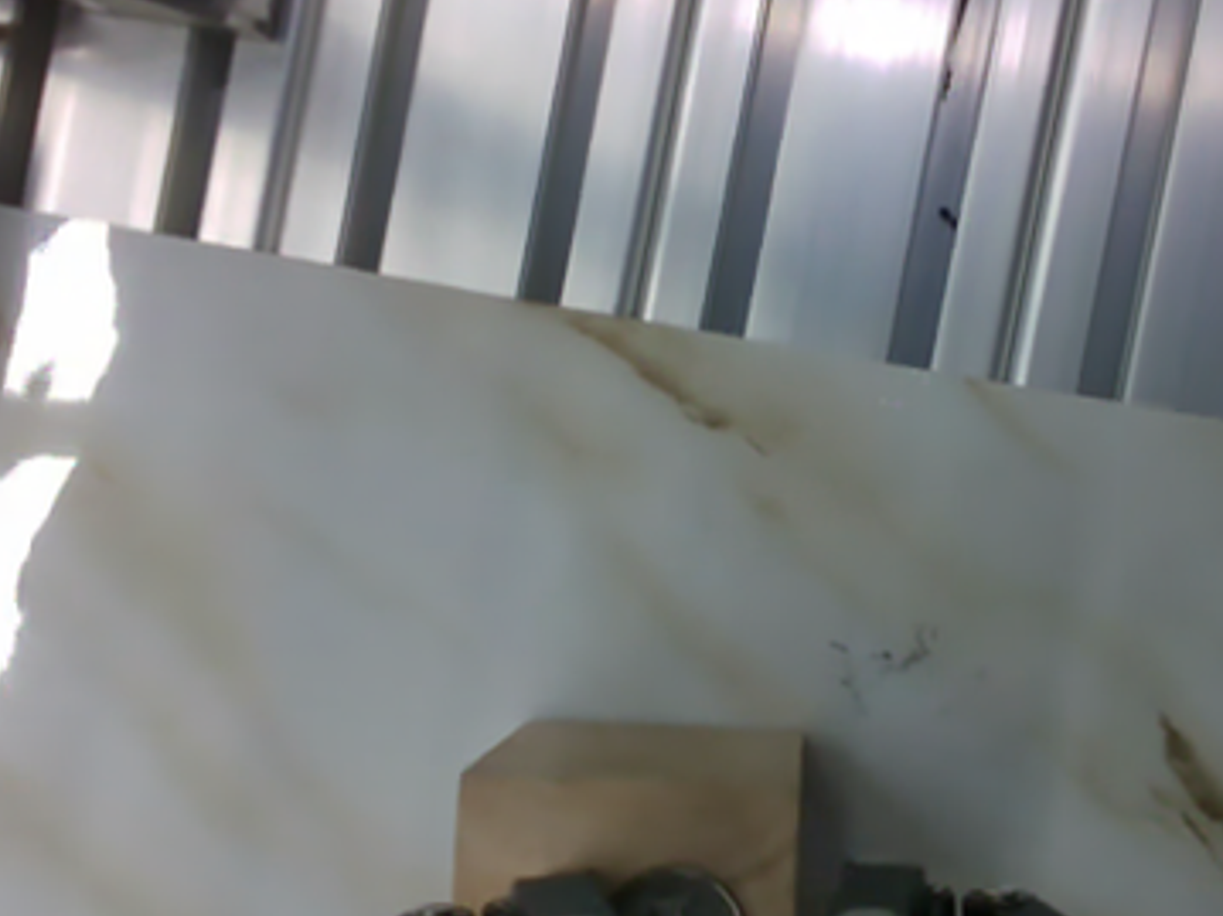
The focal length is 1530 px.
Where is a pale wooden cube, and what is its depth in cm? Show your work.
Pixel: (614, 801)
Edges: (458, 817), (798, 837)
Size in pixels = √((798 - 458)² + (837 - 817)²) = 341 px
Actual size ≈ 5.8 cm
Distance = focal length · actual size / size in pixels = 1530 · 5.8 / 341 = 26.0 cm
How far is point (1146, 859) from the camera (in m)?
0.314
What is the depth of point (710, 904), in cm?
25.9
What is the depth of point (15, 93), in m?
0.337
